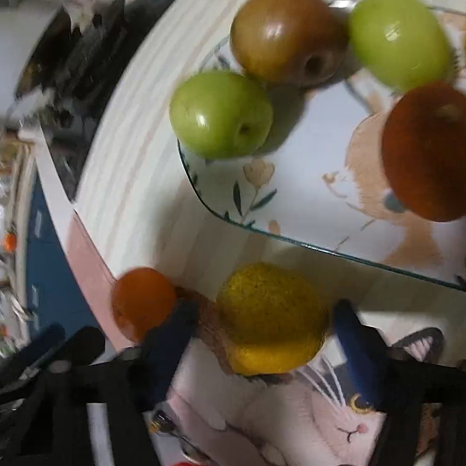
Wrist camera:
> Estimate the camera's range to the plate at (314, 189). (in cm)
13.2 centimetres
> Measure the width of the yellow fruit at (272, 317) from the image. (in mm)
47 millimetres
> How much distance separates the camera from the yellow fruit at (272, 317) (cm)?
9.9 centimetres
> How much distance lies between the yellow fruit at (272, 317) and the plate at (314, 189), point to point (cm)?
7.0 centimetres
